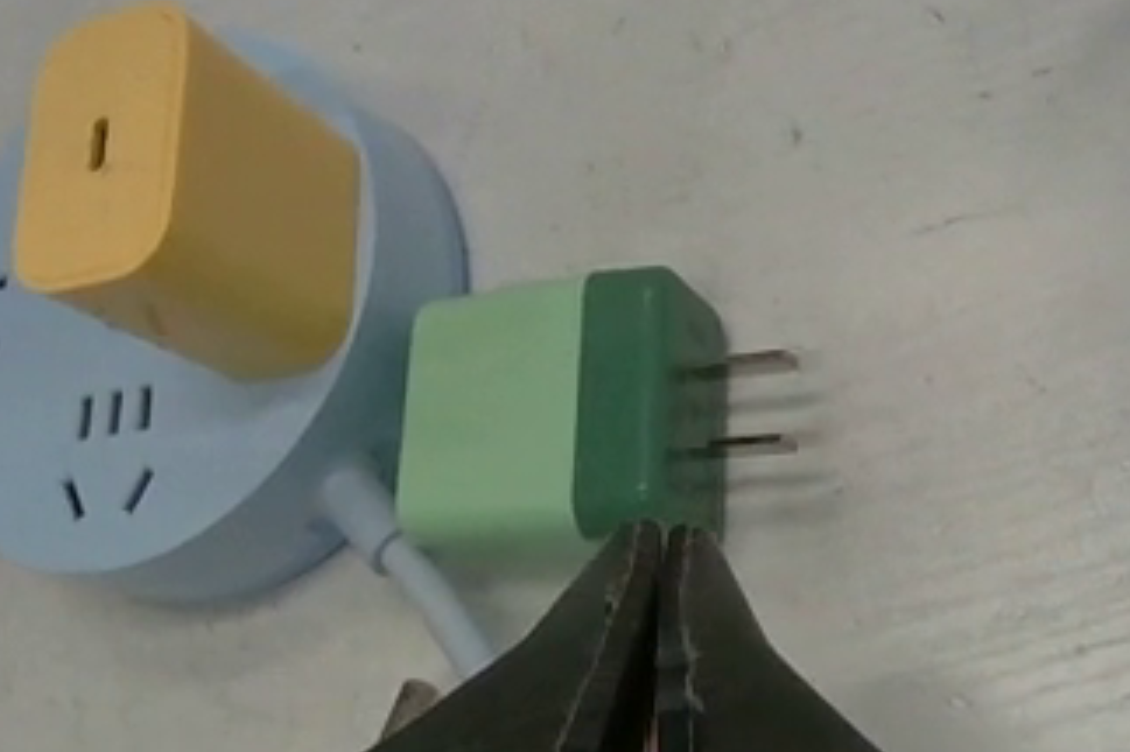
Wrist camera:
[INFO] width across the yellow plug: 49 mm
